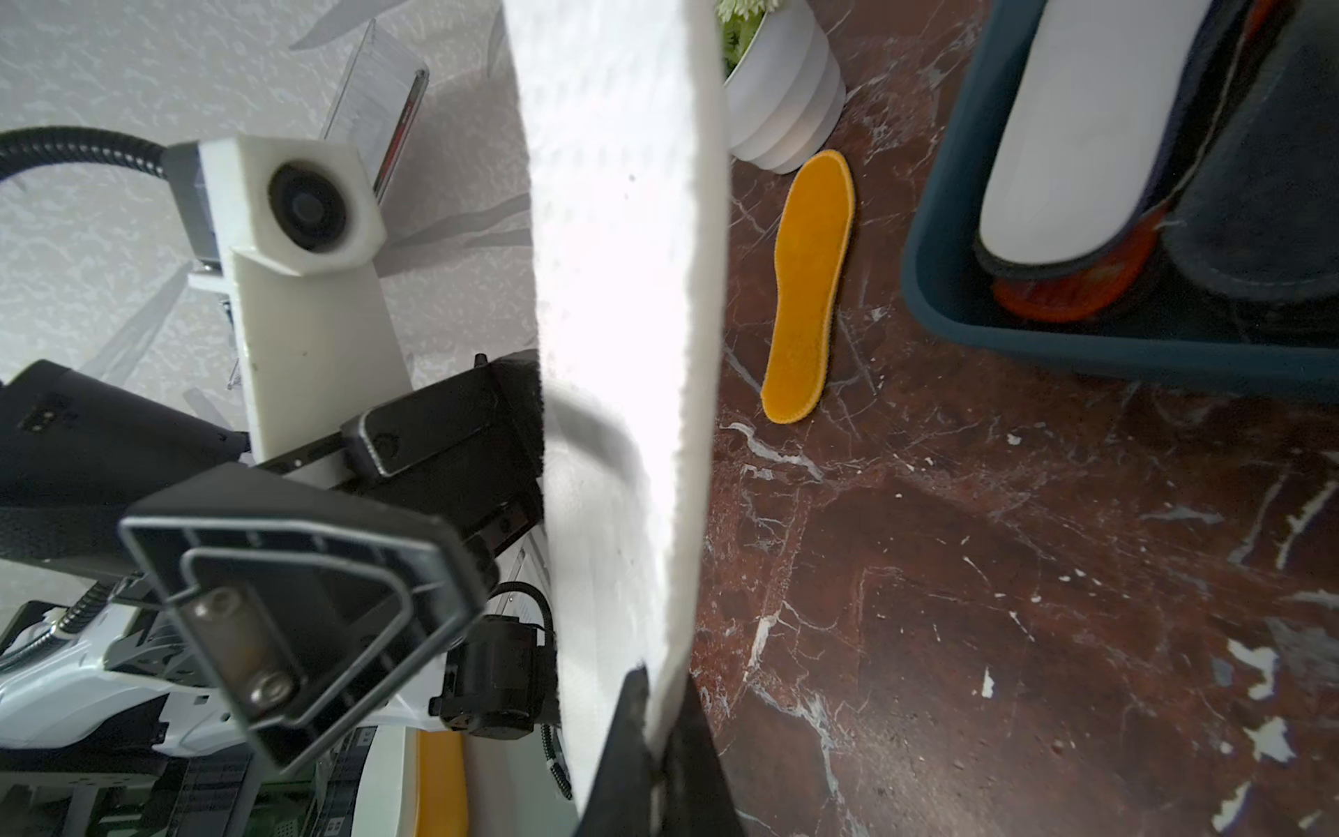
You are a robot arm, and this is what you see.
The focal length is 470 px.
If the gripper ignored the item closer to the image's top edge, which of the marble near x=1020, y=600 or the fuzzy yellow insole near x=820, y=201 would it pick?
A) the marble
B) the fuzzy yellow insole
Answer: A
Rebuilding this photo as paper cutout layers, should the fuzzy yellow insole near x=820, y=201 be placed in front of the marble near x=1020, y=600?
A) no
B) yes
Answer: A
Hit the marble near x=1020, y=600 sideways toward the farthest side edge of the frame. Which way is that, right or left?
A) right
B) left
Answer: B
